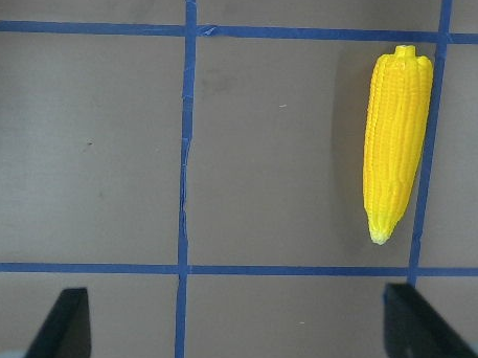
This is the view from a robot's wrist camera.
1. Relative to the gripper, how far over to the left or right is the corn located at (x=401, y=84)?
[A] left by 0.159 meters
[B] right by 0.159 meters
B
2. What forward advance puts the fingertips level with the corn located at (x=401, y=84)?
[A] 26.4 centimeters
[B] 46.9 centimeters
A
